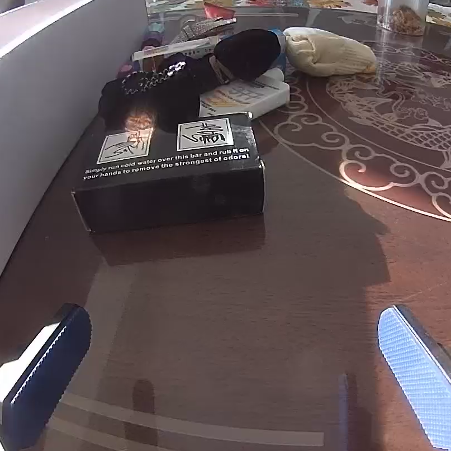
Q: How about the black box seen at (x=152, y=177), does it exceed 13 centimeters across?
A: no
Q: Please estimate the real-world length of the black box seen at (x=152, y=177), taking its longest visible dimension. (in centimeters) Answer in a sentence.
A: The estimated length of the black box seen at (x=152, y=177) is 9.7 centimeters.
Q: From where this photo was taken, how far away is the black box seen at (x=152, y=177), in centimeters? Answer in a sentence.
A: The black box seen at (x=152, y=177) appears at a camera distance of 16.9 centimeters.
